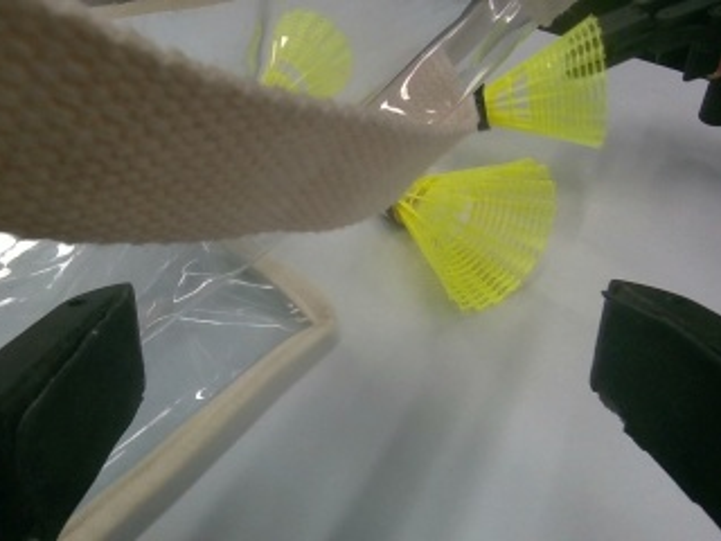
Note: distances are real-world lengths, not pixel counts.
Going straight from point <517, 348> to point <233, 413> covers 12 centimetres.
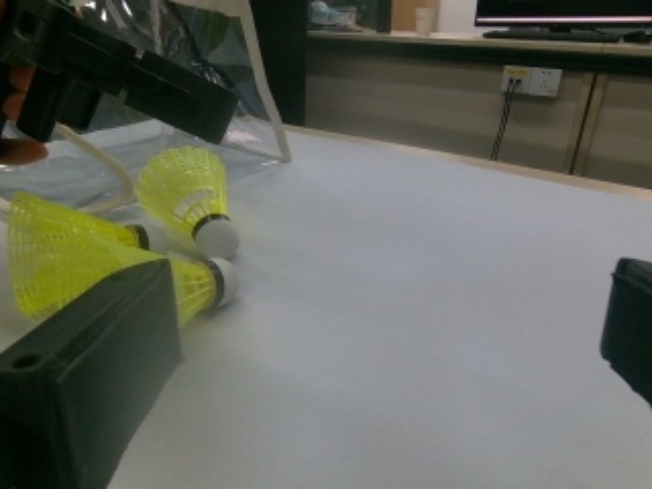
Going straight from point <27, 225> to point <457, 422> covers 22 centimetres.
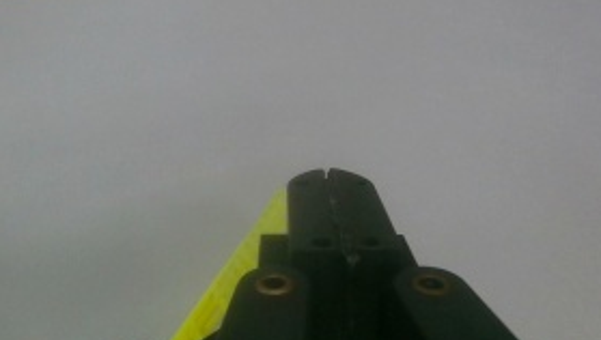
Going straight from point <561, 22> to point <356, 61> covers 18 centimetres.
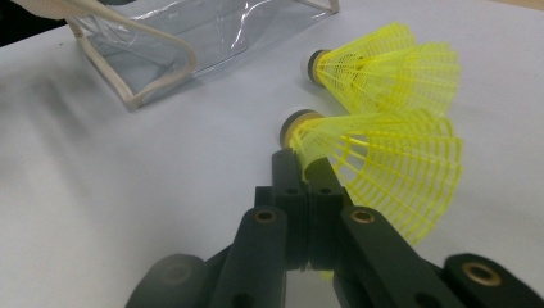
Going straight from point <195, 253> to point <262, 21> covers 27 centimetres.
